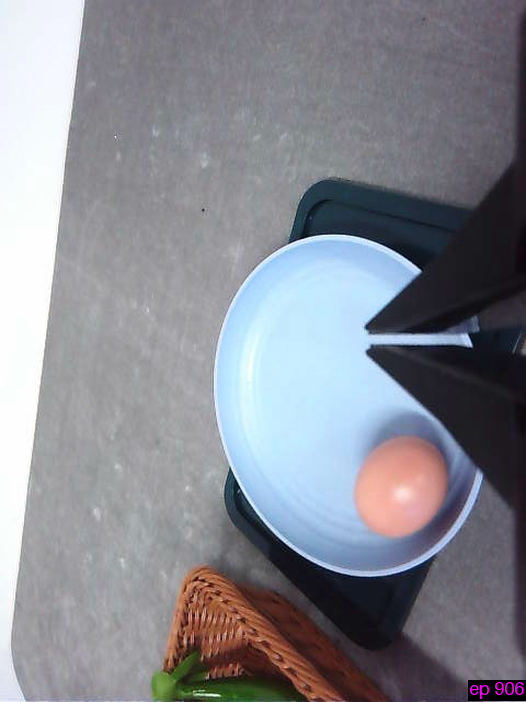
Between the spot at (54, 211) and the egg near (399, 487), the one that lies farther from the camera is the spot at (54, 211).
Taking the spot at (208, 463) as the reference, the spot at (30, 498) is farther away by 307 mm.
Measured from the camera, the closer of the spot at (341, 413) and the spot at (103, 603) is the spot at (341, 413).
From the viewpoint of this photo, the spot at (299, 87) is 345 mm away.
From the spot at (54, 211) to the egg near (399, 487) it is 557 mm.
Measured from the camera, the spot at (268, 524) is 335 mm away.
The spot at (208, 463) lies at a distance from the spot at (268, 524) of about 113 mm.
